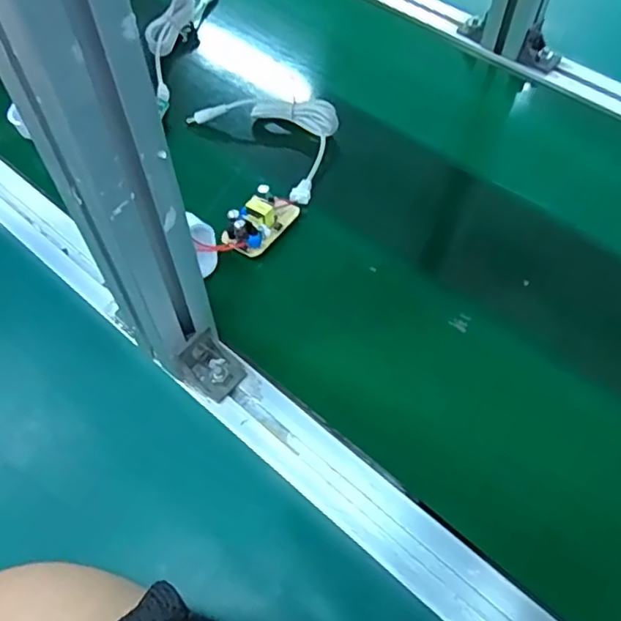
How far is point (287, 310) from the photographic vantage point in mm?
487

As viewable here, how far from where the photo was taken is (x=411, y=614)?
1.060ft

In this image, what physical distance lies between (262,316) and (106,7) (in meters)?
0.301

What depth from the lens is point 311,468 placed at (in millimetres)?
365

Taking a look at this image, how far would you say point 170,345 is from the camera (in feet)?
1.178

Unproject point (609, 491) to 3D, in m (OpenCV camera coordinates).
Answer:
(0.235, 0.142, 0.461)

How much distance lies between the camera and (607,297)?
1.626 feet

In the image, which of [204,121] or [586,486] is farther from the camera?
[204,121]

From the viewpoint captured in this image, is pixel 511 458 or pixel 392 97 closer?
pixel 511 458

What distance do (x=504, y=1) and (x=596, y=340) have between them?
32.0 centimetres

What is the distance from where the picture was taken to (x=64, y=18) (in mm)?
188

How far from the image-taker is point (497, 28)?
567 mm

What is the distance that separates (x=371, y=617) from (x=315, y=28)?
23.15 inches

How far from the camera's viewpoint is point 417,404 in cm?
52.5

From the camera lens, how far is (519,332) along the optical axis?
0.518 meters

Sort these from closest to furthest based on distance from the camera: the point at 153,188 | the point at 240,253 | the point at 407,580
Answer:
the point at 153,188, the point at 407,580, the point at 240,253

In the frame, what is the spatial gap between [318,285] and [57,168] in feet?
0.886

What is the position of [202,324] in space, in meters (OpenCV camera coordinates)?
(-0.068, 0.008, 0.368)

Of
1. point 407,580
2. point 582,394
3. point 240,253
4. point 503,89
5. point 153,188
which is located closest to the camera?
point 153,188

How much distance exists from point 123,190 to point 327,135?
0.292 metres

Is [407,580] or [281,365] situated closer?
[407,580]

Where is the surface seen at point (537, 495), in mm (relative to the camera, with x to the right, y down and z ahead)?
(187, 152, 484)

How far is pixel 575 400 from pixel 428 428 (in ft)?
0.410
